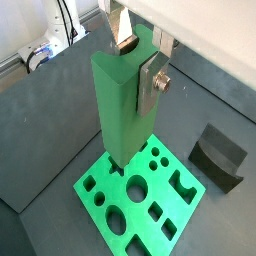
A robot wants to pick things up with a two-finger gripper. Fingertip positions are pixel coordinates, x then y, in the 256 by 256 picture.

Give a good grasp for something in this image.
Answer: [[213, 184], [219, 163]]

